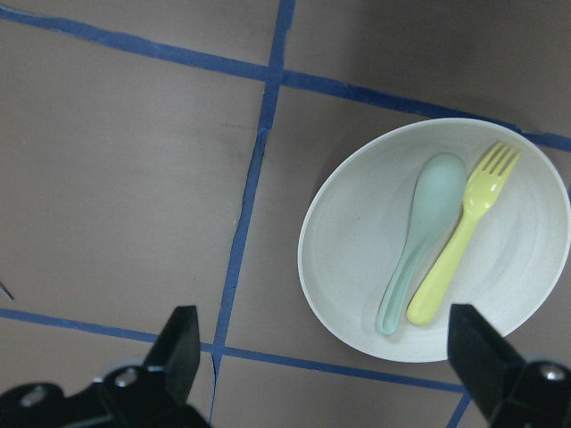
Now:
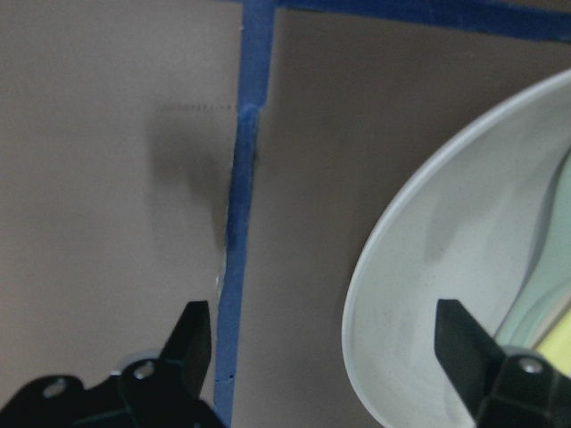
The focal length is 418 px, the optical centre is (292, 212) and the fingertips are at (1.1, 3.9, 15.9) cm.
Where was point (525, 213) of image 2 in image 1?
[402, 201]
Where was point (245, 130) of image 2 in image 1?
[260, 141]
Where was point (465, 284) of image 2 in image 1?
[371, 241]
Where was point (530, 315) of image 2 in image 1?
[407, 263]
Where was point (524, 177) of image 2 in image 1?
[400, 181]
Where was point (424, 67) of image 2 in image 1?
[348, 118]
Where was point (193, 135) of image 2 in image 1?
[234, 139]
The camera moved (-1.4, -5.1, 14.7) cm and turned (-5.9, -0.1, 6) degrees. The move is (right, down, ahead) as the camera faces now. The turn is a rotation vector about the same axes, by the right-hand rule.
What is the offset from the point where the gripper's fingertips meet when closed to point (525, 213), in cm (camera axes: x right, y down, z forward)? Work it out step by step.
In image 1: (402, 201)
Lens distortion: small
Without the rotation = (402, 201) rotated by (5.9, 0.1, -6) degrees = (400, 146)
Disparity in x = 400 - 525 = -125 px
Pixels from centre = 400 - 292 = 108 px
Depth = (focal length · move right - pixels from centre · move ahead) / disparity = (418 · (-1.4) - 108 · 14.7) / (-125) = (-585.2 - 1587.6) / (-125) = -2172.8 / (-125) = 17.4 cm
Right of the camera = (x - centre x) · depth / focal length = (525 - 292) · 17.4 / 418 = 9.7 cm
Down from the camera = (y - centre y) · depth / focal length = (213 - 212) · 17.4 / 418 = 0.0 cm
Offset = (right, down, depth) - fingertips = (9.7, 0.0, 17.4) - (1.1, 3.9, 15.9) = (8.6, -3.9, 1.5) cm
Would closing now pinch that exact spot? no
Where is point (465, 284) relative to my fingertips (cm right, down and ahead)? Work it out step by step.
In image 1: (371, 241)
Lens distortion: small
Without the rotation = (371, 241) rotated by (5.9, 0.1, -6) degrees = (372, 190)
Disparity in y = 190 - 284 = -94 px
Pixels from centre = 190 - 212 = -22 px
Depth = (focal length · move down - pixels from centre · move ahead) / disparity = (418 · (-5.1) - (-22) · 14.7) / (-94) = (-2131.8 - (-323.4)) / (-94) = -1808.4 / (-94) = 19.2 cm
Right of the camera = (x - centre x) · depth / focal length = (465 - 292) · 19.2 / 418 = 7.9 cm
Down from the camera = (y - centre y) · depth / focal length = (284 - 212) · 19.2 / 418 = 3.3 cm
Offset = (right, down, depth) - fingertips = (7.9, 3.3, 19.2) - (1.1, 3.9, 15.9) = (6.8, -0.6, 3.3) cm
Would closing now pinch that exact spot? no
